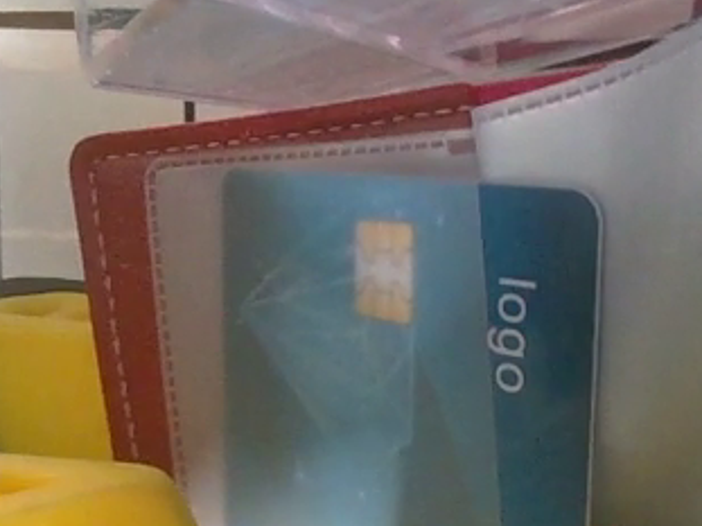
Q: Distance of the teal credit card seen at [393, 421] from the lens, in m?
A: I'd estimate 0.096m.
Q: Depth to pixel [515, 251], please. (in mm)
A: Depth: 87mm.
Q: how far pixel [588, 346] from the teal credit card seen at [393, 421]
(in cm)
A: The distance is about 2.3cm.
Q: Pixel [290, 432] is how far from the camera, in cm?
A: The camera is 10.5cm from pixel [290, 432].
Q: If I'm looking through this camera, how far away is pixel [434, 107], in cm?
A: 9.2cm from the camera.
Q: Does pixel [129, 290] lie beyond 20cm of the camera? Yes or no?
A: no
